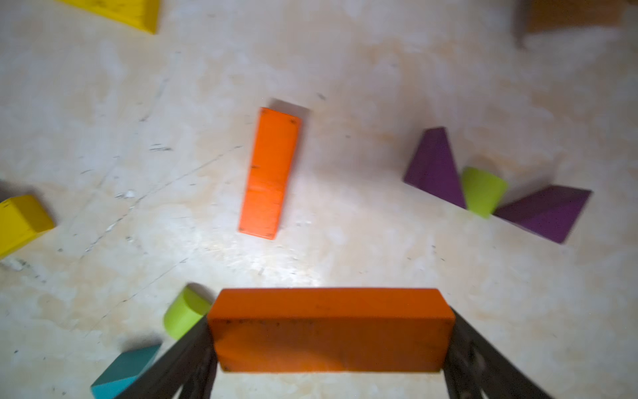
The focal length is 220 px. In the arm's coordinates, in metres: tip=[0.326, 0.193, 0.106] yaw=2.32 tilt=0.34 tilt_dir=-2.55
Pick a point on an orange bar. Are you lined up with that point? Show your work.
Orange bar: pixel (328, 341)
Where the gripper would land: (320, 325)
Gap right in the picture ≈ 0.002 m
Gap up in the picture ≈ 0.001 m
Picture right, in the arm's axes = (cos(yaw), sin(yaw)) = (cos(2.32), sin(2.32)) = (-0.681, 0.732)
Picture up, in the arm's axes = (-sin(yaw), cos(yaw)) = (-0.732, -0.681)
Move = gap right × picture right + gap up × picture up = 0.002 × (-0.681, 0.732) + 0.001 × (-0.732, -0.681) = (-0.002, 0.001) m
New position = tip + move = (0.326, 0.193) + (-0.002, 0.001) = (0.324, 0.194) m
Distance to move = √((-0.002)² + 0.001²) = 0.002 m
Lined up (within 0.02 m)? 0.002 < 0.02, so yes
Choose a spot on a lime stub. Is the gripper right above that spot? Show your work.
Lime stub: pixel (484, 192)
Where the gripper would land: (320, 325)
Gap right in the picture ≈ 0.131 m
Gap up in the picture ≈ 0.044 m
Picture right, in the arm's axes = (cos(yaw), sin(yaw)) = (cos(2.32), sin(2.32)) = (-0.681, 0.732)
Picture up, in the arm's axes = (-sin(yaw), cos(yaw)) = (-0.732, -0.681)
Move = gap right × picture right + gap up × picture up = 0.131 × (-0.681, 0.732) + 0.044 × (-0.732, -0.681) = (-0.121, 0.066) m
New position = tip + move = (0.326, 0.193) + (-0.121, 0.066) = (0.205, 0.259) m
Distance to move = √((-0.121)² + 0.066²) = 0.138 m
Lined up (within 0.02 m)? 0.138 ≥ 0.02, so no
